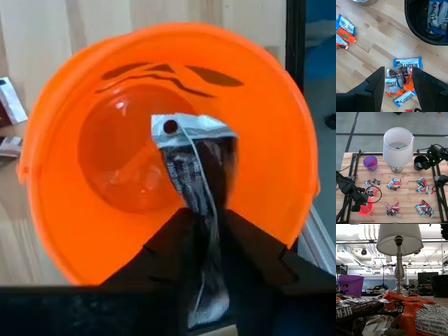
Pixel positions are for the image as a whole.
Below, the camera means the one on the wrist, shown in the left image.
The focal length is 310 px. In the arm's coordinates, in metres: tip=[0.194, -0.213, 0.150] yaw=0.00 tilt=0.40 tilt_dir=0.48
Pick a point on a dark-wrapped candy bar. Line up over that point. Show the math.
Dark-wrapped candy bar: at (190, 157)
Spot straight below the gripper: (126, 163)
Error right in the image ≈ -0.008 m (measured in the arm's xy plane; from this camera angle, the point appears right of the landing spot)
Error up in the image ≈ 0.024 m
Image right, in the arm's axes = (cos(yaw), sin(yaw)) = (cos(0.00), sin(0.00)) = (1.000, 0.000)
Image up, in the arm's axes = (-sin(yaw), cos(yaw)) = (0.000, 1.000)
Move = error right × image right + error up × image up = -0.008 × (1.000, 0.000) + 0.024 × (0.000, 1.000) = (-0.008, 0.024) m
Goal = tip + move = (0.194, -0.213) + (-0.008, 0.024) = (0.186, -0.189) m
Length of the move = √((-0.008)² + 0.024²) = 0.025 m
Lined up before moving (within 0.02 m)? 0.025 ≥ 0.02, so no
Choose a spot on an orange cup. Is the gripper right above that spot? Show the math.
Orange cup: at (63, 213)
Spot straight below the gripper: (126, 163)
Error right in the image ≈ -0.050 m
Error up in the image ≈ -0.010 m
Image right, in the arm's axes = (cos(yaw), sin(yaw)) = (cos(0.00), sin(0.00)) = (1.000, 0.000)
Image up, in the arm's axes = (-sin(yaw), cos(yaw)) = (0.000, 1.000)
Move = error right × image right + error up × image up = -0.050 × (1.000, 0.000) + (-0.010) × (0.000, 1.000) = (-0.050, -0.010) m
Goal = tip + move = (0.194, -0.213) + (-0.050, -0.010) = (0.144, -0.223) m
Length of the move = √((-0.050)² + (-0.010)²) = 0.051 m
Lined up (within 0.02 m)? 0.051 ≥ 0.02, so no
